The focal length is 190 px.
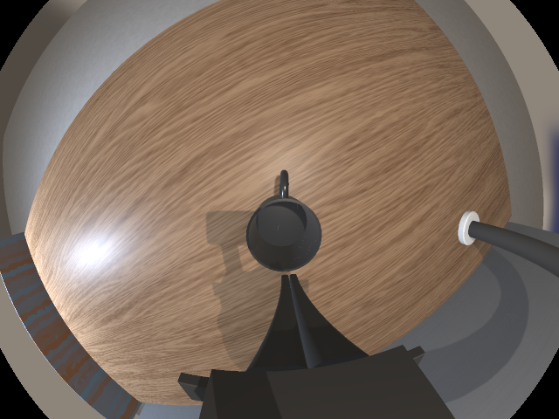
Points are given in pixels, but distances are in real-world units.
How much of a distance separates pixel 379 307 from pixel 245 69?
1.836 ft

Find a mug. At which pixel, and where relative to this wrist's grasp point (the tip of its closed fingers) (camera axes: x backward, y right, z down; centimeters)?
(283, 231), offset (-16.7, -0.1, -2.0)

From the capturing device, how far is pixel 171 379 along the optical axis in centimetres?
38.2

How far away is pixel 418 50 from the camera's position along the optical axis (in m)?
0.280

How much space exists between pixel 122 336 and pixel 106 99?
657 mm

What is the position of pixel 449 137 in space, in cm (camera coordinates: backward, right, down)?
(-31.1, 40.1, -17.0)

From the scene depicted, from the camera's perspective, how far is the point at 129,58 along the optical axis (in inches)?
10.53

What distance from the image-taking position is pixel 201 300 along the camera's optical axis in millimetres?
341

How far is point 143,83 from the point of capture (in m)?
0.281

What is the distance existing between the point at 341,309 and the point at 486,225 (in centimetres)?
40.1

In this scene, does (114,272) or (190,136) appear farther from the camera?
(114,272)

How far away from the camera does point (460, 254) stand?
34.9 centimetres

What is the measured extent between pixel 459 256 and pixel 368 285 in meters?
0.304

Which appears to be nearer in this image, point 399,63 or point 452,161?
point 399,63

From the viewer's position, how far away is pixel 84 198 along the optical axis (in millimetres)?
307

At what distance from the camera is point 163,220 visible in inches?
12.58

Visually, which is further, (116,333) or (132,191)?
(116,333)

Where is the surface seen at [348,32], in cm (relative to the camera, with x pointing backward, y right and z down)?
(-27.8, 15.1, -38.5)
